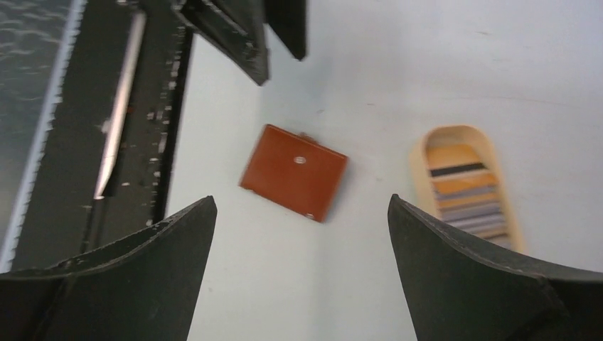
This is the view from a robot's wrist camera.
Q: does pixel (322, 131) exceed 0.7 m in distance from the camera
Options: No | Yes
A: No
Q: Does pixel (162, 119) appear closer to the camera than pixel (81, 257) in this picture?
Options: Yes | No
A: No
Q: Which one is more distant from the lens: pixel (529, 31) or pixel (124, 325)?
Options: pixel (124, 325) | pixel (529, 31)
A: pixel (529, 31)
Q: Distance from camera: which is greater, pixel (377, 35) or pixel (106, 161)?
Options: pixel (377, 35) | pixel (106, 161)
A: pixel (377, 35)
Q: How far off is pixel (322, 131) from pixel (124, 325)?
Options: 0.155 m | 0.033 m | 0.072 m | 0.336 m
A: 0.336 m
Q: What is the Euclidean distance between pixel (529, 31) and pixel (377, 35)?
Options: 0.153 m | 0.279 m | 0.924 m | 0.507 m
A: 0.279 m
